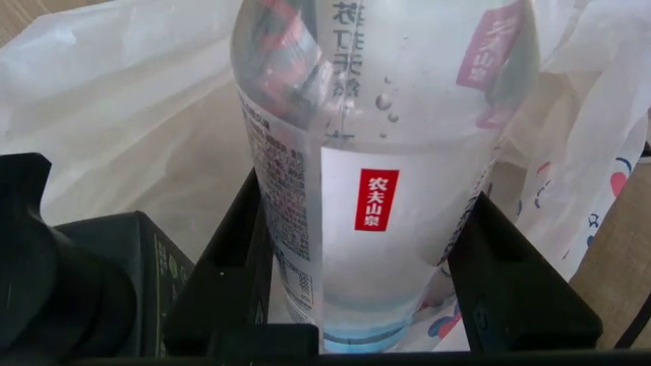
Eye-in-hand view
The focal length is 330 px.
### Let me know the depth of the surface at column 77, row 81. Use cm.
14.7 cm

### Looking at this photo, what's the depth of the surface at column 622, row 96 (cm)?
15.1 cm

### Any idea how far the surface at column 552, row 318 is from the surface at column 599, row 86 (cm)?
15.2 cm

